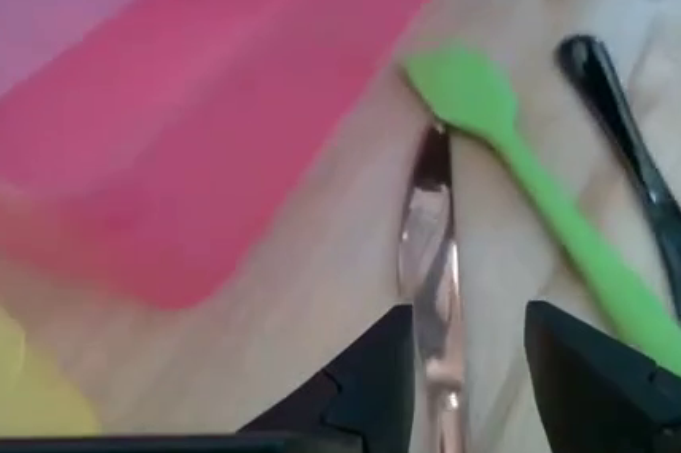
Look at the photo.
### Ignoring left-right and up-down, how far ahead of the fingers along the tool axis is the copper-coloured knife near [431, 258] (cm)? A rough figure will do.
I'd say 6 cm.

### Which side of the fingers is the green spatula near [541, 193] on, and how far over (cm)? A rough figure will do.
I'd say 3 cm right.

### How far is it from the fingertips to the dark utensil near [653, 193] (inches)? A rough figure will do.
4 in, roughly.

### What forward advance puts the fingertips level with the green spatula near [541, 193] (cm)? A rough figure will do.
The green spatula near [541, 193] is 8 cm ahead.

